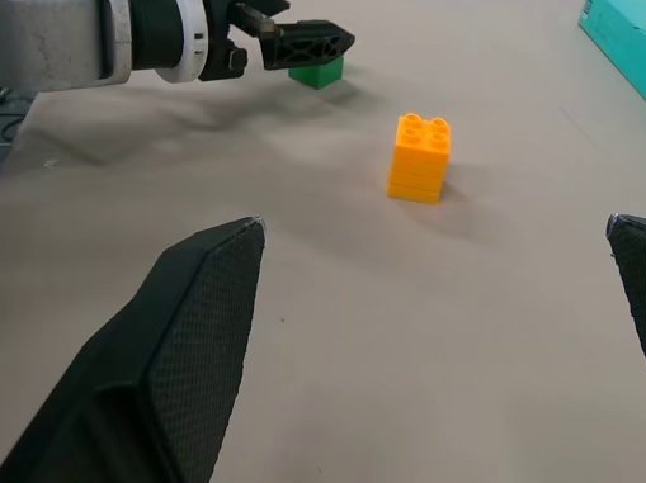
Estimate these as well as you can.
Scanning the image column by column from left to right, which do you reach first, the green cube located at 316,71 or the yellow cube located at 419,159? the green cube
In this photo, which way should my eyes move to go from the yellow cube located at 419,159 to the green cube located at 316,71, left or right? left
